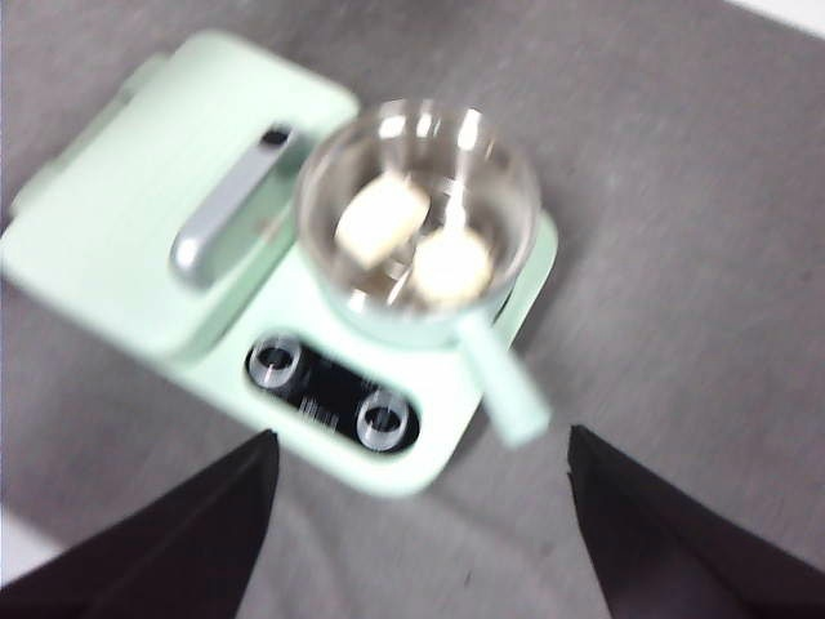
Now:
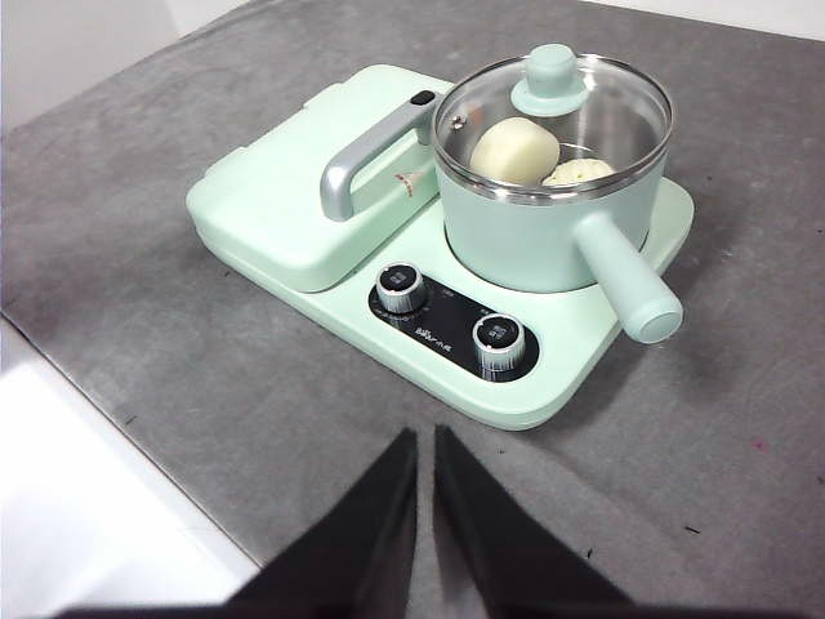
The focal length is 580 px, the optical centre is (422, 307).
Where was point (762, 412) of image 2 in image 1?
[604, 434]
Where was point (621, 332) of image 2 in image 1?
hidden
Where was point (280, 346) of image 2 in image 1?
[151, 400]
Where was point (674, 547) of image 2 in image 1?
[533, 570]
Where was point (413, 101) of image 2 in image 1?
[266, 137]
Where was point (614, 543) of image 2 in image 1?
[486, 573]
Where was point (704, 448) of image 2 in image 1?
[557, 474]
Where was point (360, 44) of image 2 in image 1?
out of view
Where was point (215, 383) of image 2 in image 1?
[87, 451]
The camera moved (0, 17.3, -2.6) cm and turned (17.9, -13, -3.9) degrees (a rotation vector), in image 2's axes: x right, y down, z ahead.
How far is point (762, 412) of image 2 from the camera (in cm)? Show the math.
Same point in image 1: (604, 434)
Lens distortion: small
With the camera's turn undone = (604, 434) rotated by (-17.9, 13, 3.9) degrees = (785, 697)
Shift in y = 697 − 412 = 285 px
Pixels from centre = 697 − 307 = 390 px
Depth = (focal length × move down − pixels from centre × move ahead) / shift = (580 × 17.3 − 390 × (-2.6)) / 285 = (10034 − (-1014)) / 285 = 11048 / 285 = 38.8 cm
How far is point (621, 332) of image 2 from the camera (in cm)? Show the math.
Same point in image 1: hidden, so can't triangulate
Estimated depth ≈ 44.4 cm
